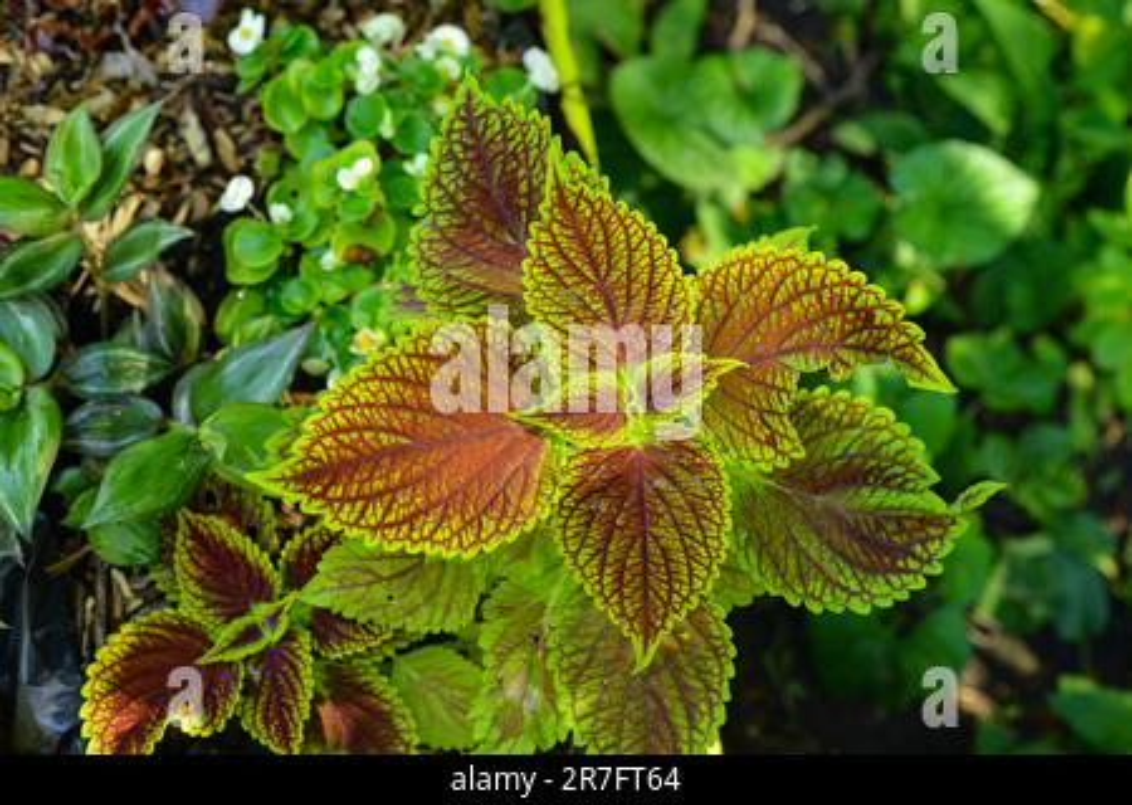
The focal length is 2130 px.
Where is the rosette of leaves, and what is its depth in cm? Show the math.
Location: (622, 466)
Opposite edges: (401, 340), (919, 587)
Size in pixels = sqrt((919 - 401)^2 + (587 - 340)^2) = 574 px
Physical size ≈ 22.0 cm
Distance = focal length * physical size / size in pixels = 2130 * 22.0 / 574 = 81.6 cm
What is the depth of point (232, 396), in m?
0.932
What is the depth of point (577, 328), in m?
0.816
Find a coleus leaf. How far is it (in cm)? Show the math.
Location: (416, 459)
Opposite edges: (303, 433), (549, 491)
Size in pixels = sqrt((549 - 303)^2 + (491 - 433)^2) = 253 px
Physical size ≈ 9.5 cm
Distance = focal length * physical size / size in pixels = 2130 * 9.5 / 253 = 80.0 cm
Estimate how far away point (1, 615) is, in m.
0.918
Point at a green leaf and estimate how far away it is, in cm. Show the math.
Location: (843, 511)
Opposite edges: (796, 605), (889, 411)
Size in pixels = sqrt((889 - 796)^2 + (605 - 411)^2) = 215 px
Physical size ≈ 8.4 cm
Distance = focal length * physical size / size in pixels = 2130 * 8.4 / 215 = 83.2 cm
